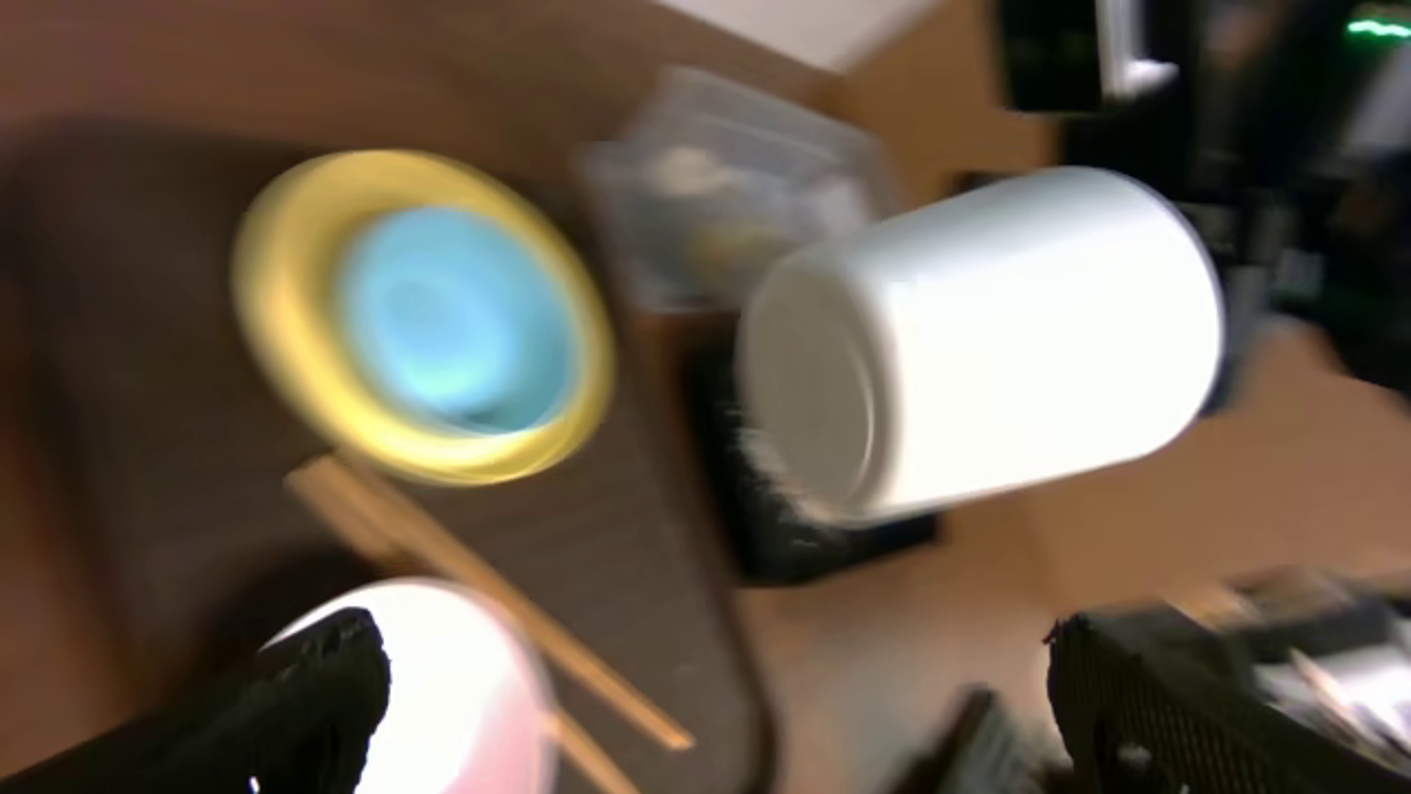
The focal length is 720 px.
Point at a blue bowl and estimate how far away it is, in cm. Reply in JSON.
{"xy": [453, 307], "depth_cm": 37.1}
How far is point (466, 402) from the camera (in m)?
0.364
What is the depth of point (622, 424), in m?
0.458
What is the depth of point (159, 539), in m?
0.261
